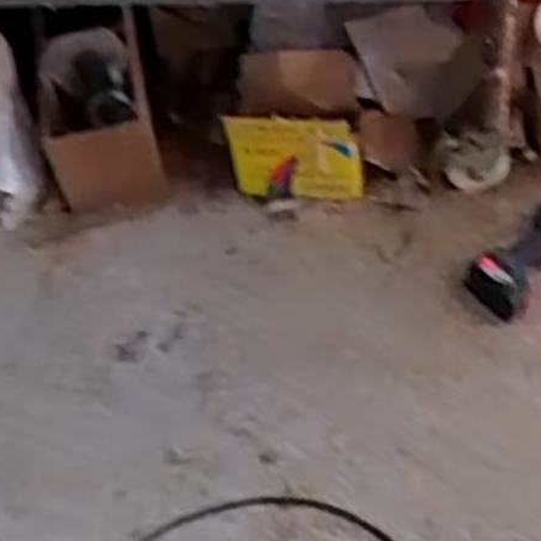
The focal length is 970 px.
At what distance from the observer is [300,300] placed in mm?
1817

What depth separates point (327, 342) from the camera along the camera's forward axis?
1743 mm

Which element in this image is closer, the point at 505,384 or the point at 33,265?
the point at 505,384

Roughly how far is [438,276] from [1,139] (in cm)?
87.1

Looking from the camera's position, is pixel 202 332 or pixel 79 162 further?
pixel 79 162

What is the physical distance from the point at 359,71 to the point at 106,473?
926mm

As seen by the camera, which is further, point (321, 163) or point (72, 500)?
point (321, 163)

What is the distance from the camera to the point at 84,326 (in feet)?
5.97

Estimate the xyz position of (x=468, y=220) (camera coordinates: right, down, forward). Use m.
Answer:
(0.385, -0.096, 1.868)

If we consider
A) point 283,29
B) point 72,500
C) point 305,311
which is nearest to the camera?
point 72,500

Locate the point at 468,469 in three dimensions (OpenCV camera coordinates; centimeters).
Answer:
(31.6, 31.5, 156.7)

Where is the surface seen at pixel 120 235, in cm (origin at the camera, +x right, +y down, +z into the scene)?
(-29.7, -7.3, 197.9)

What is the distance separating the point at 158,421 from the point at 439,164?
2.291 feet

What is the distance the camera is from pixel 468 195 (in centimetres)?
189.3

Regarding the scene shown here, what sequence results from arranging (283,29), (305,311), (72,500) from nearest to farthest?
(72,500) → (305,311) → (283,29)

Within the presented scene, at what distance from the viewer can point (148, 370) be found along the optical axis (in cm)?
175.8

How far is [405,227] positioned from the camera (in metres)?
1.88

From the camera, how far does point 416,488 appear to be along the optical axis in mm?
1572

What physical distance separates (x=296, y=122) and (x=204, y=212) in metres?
0.32

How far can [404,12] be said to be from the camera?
1.95 m

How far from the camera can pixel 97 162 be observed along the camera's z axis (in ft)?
6.43

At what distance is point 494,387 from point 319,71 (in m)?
0.74

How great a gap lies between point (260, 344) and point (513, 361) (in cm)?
44.2
